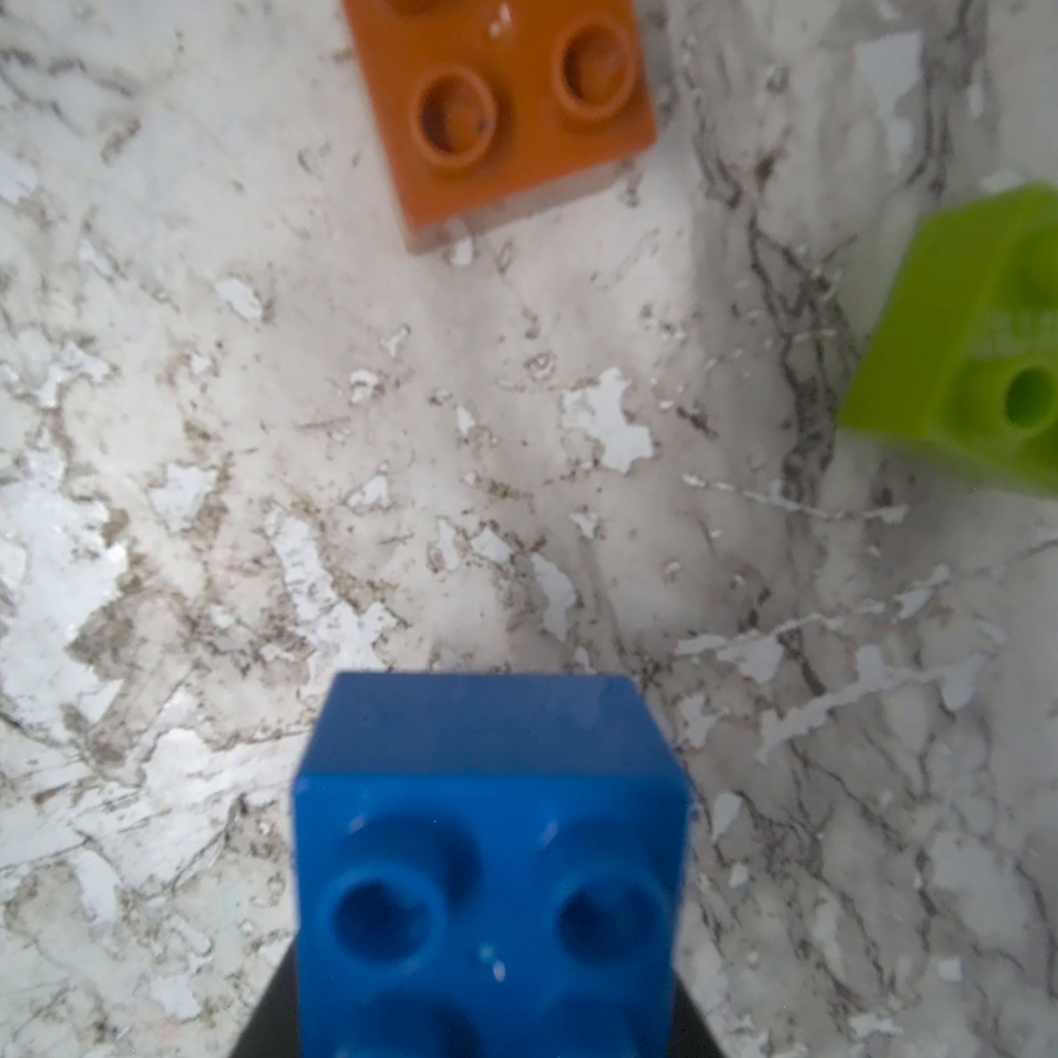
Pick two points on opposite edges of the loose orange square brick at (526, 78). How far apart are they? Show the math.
Actual span ≈ 3.0 cm
Opposite edges: (375, 119), (641, 47)
Apparent span = sqrt((641 - 375)^2 + (119 - 47)^2) = 276 px
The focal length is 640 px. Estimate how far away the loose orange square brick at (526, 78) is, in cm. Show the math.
Depth = focal length * actual span / apparent span = 640 * 3.0 / 276 = 7.0 cm
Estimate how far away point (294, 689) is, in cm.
11.0
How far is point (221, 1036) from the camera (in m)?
0.126
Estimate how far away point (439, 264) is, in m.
0.096
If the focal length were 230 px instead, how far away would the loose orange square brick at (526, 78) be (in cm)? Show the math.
Depth = focal length * actual span / apparent span = 230 * 3.0 / 276 = 2.5 cm
